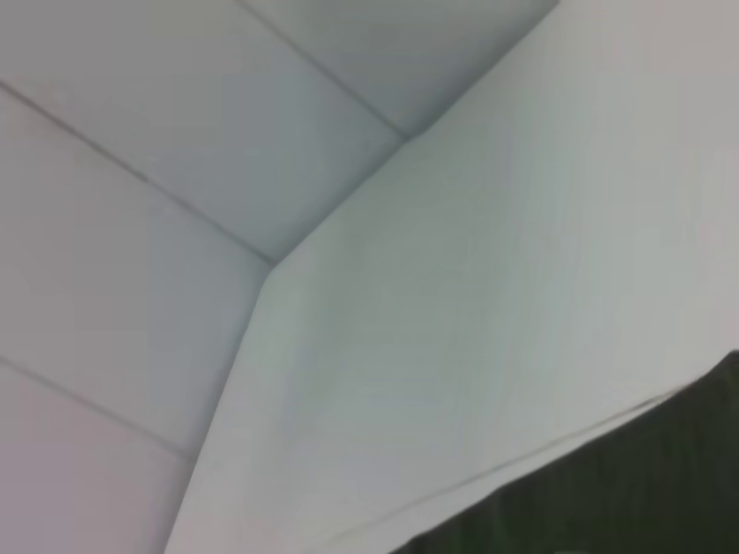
**Does the camera see the spot at (x=360, y=519) from a shorter distance than the spot at (x=202, y=476)? Answer yes or no.**
yes

**i need the depth for the spot at (x=423, y=65)**
0.935 m

**Work out which of the spot at (x=538, y=248) and the spot at (x=457, y=196) is closer to the camera.**
the spot at (x=538, y=248)

**Measured from the camera, is the spot at (x=604, y=109) farther than the spot at (x=612, y=211)? Answer yes or no.**
yes

**Estimate the distance that separates the spot at (x=612, y=211) and the spot at (x=202, y=476).**
0.672 m

